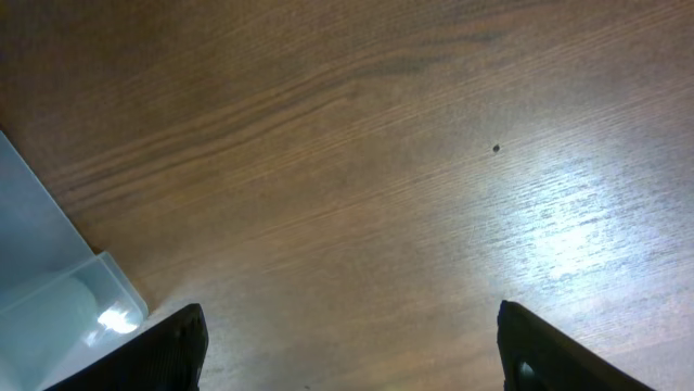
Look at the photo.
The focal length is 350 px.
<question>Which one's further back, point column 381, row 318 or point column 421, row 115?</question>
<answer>point column 381, row 318</answer>
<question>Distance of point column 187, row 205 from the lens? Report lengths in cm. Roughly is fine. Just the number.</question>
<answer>27</answer>
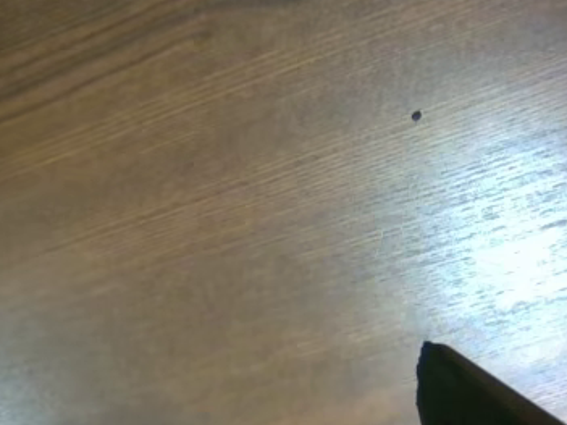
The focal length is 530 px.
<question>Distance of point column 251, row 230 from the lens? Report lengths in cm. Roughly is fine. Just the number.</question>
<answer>27</answer>
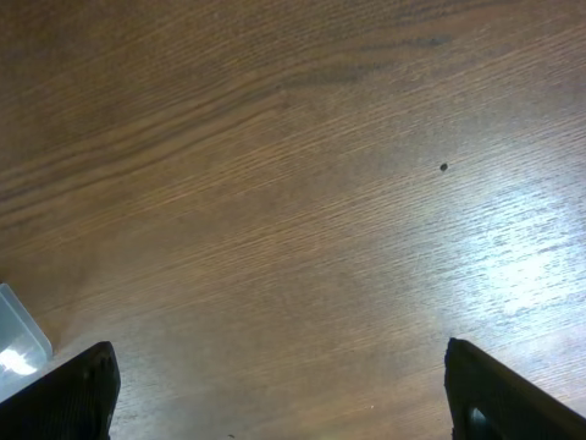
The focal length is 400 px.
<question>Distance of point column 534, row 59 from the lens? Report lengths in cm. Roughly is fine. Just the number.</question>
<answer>23</answer>
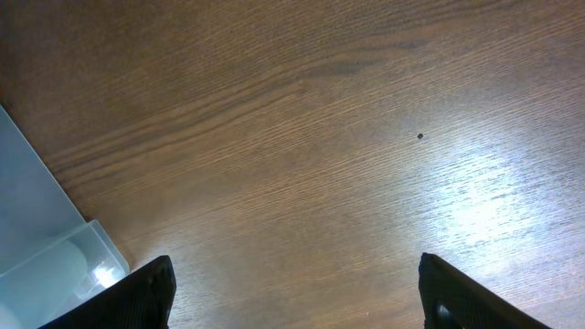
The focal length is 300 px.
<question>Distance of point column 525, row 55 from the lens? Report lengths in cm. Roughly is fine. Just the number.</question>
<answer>23</answer>
